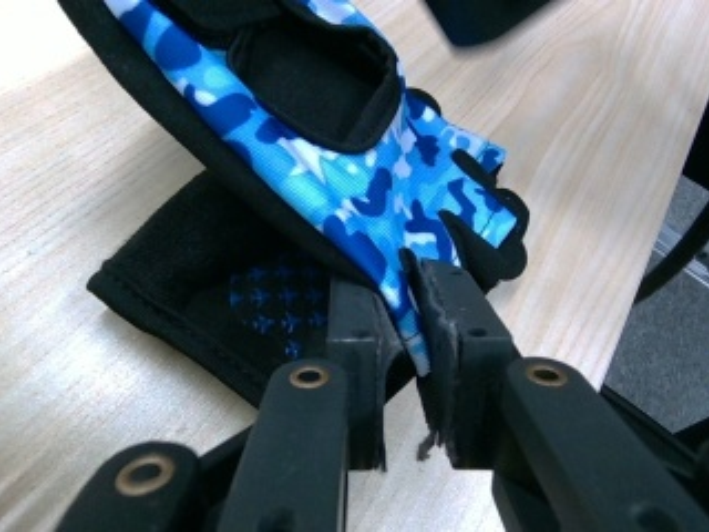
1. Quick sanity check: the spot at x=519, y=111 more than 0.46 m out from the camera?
No
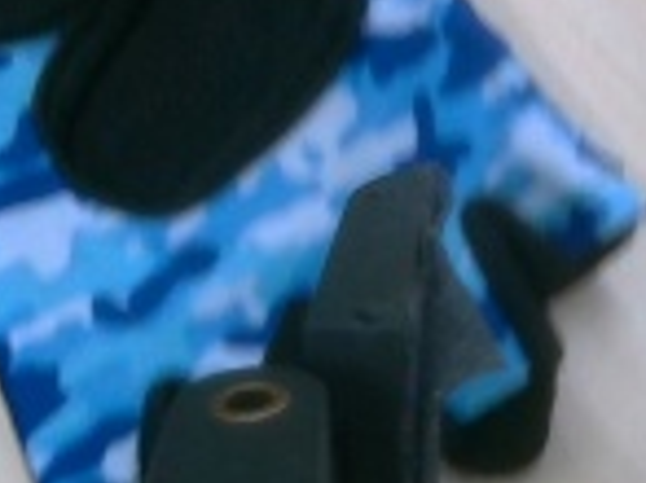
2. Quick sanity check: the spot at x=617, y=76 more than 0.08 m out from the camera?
Yes
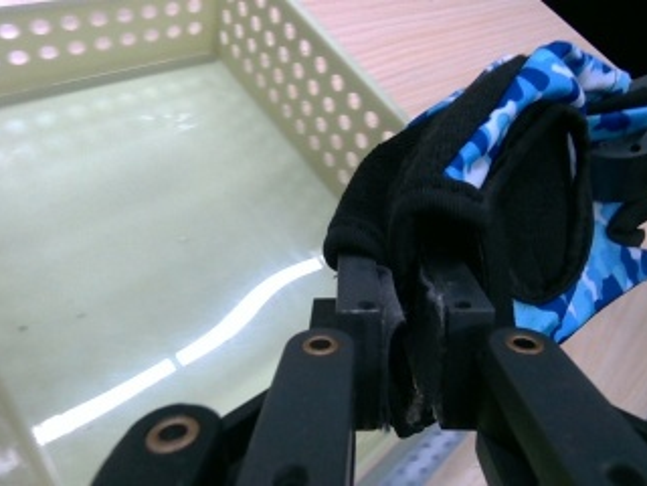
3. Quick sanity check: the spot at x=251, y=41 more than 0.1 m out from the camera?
Yes
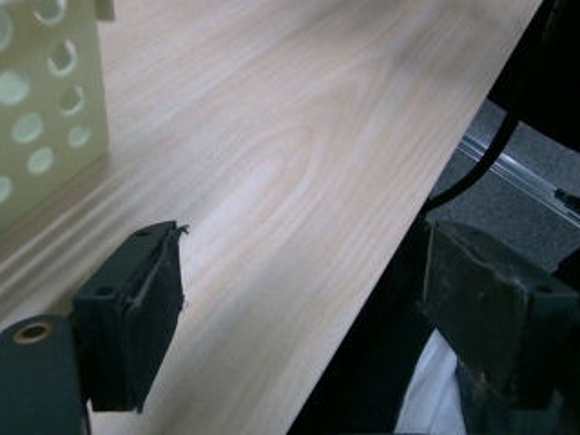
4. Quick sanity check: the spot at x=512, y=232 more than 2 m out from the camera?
No
